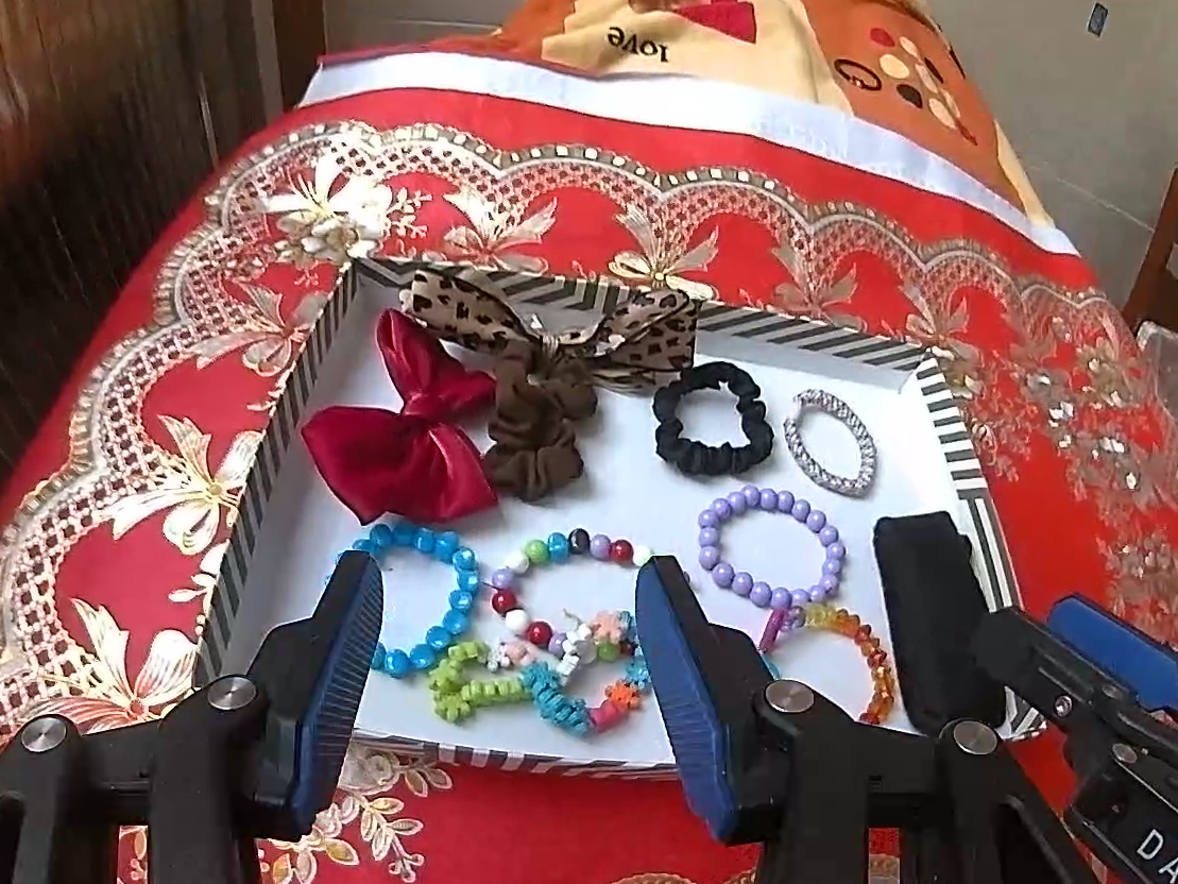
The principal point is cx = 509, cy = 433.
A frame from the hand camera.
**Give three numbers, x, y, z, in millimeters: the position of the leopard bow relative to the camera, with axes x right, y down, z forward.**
(69, -39, 311)

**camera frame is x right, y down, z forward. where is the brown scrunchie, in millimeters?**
(18, -12, 287)

